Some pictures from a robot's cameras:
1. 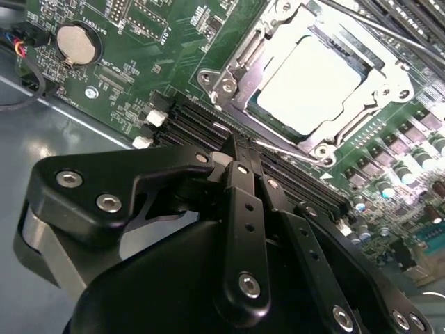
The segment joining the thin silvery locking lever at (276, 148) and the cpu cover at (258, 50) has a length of 6.3 cm.
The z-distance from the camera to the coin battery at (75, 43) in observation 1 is 14.2 cm.
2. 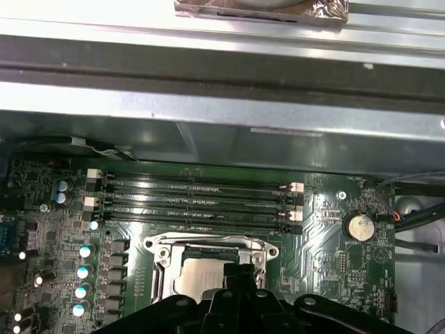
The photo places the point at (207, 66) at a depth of 6.8 cm.
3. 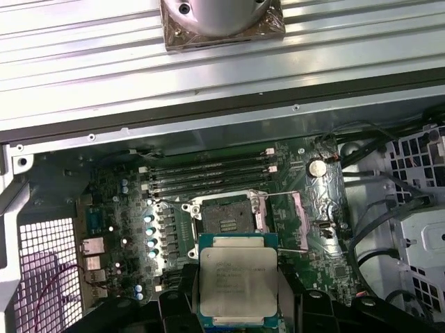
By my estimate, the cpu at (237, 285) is 15.4 cm from the camera.
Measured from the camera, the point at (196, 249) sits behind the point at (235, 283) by 16.4 cm.
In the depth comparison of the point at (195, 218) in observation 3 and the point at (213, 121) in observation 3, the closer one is the point at (213, 121) in observation 3.
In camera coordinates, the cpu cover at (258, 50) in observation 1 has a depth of 13.7 cm.
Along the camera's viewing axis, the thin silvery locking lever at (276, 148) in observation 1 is 17.6 cm out.
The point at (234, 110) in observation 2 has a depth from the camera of 6.8 cm.
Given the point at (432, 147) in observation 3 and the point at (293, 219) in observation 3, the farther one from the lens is the point at (293, 219) in observation 3.
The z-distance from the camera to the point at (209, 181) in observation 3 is 32.8 cm.
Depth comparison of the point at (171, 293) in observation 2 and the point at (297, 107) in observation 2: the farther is the point at (171, 293) in observation 2.
